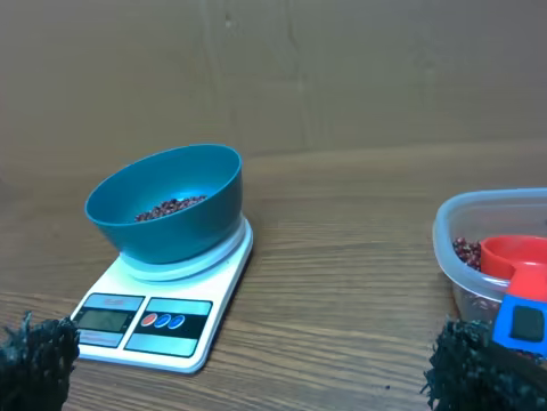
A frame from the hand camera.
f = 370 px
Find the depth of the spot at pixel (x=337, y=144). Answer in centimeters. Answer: 62.7
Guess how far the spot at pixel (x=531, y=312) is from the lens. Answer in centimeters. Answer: 19.3
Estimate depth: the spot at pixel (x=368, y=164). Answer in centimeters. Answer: 55.9
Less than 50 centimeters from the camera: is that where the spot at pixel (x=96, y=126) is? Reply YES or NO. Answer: NO
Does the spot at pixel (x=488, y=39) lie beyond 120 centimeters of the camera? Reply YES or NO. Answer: NO
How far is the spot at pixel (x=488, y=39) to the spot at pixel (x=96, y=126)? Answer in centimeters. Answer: 68.8
